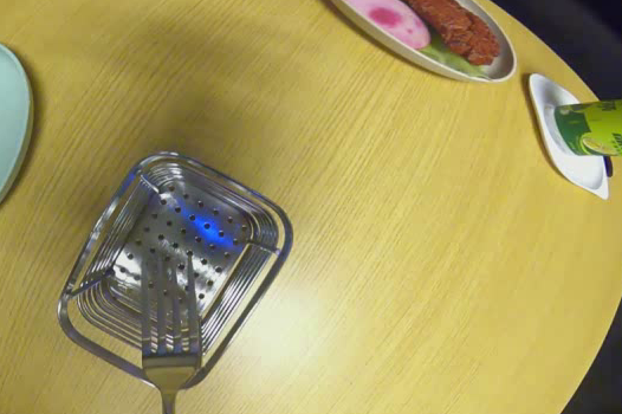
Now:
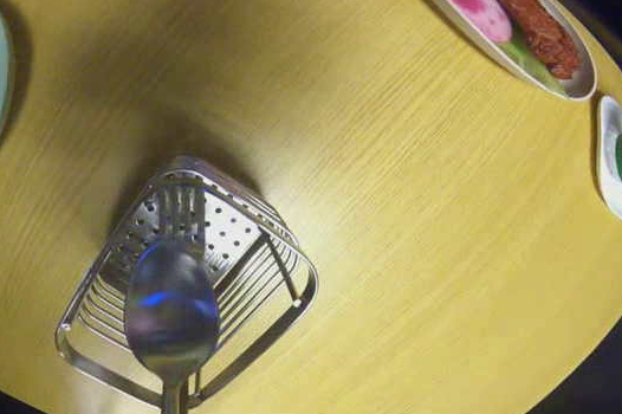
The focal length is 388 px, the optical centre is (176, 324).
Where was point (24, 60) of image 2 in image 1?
[39, 108]
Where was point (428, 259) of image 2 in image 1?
[411, 258]
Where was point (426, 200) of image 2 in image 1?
[394, 201]
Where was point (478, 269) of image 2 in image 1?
[463, 262]
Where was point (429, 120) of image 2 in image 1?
[379, 130]
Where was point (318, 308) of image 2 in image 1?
[316, 321]
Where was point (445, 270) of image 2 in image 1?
[430, 267]
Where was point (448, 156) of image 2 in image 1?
[404, 159]
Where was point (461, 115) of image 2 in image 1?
[407, 122]
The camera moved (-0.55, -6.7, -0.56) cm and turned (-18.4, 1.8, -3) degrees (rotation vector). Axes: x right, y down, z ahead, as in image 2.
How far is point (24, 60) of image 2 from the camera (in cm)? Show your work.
Match in image 1: (39, 108)
Lens distortion: too large to triangulate
Depth ≈ 16.6 cm
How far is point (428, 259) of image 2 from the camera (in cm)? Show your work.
Match in image 1: (411, 258)
Lens distortion: too large to triangulate
Depth ≈ 21.7 cm
